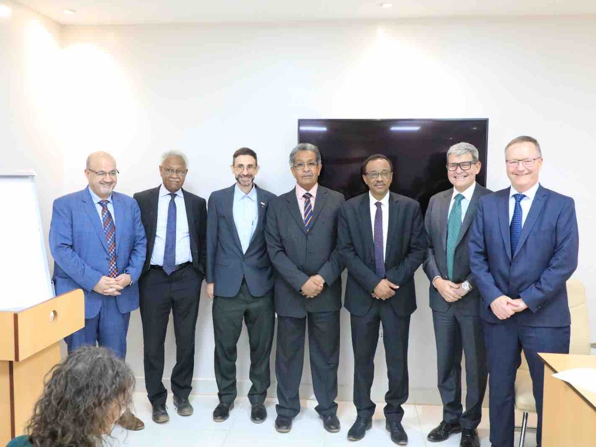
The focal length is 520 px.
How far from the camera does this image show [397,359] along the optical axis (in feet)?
11.3

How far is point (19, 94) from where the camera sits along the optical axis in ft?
12.0

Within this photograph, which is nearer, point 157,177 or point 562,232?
point 562,232

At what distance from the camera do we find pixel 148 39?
4131mm

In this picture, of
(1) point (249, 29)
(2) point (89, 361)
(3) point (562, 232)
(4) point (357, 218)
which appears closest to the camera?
(2) point (89, 361)

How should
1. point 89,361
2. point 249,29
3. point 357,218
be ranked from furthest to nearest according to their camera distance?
point 249,29 > point 357,218 > point 89,361

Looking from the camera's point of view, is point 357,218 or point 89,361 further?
point 357,218

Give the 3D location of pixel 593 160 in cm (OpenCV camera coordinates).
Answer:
(218, -46, 391)

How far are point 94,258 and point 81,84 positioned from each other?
5.59ft

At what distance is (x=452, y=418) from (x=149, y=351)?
2.13 meters

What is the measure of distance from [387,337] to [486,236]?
93 cm

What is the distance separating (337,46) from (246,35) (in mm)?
722

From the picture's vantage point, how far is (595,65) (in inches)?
152

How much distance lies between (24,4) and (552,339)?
13.4 feet

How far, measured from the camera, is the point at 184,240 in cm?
370

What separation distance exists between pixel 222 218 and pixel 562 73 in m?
2.72

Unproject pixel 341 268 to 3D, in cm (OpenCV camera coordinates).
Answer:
(29, 30, 352)

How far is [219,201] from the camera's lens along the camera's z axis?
366cm

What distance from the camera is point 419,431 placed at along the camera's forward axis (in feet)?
11.8

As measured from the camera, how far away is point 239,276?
362 centimetres

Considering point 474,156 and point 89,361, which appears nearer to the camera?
point 89,361

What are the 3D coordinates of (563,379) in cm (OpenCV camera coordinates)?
(111, 65, 220)

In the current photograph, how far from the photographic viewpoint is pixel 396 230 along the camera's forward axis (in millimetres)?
3398
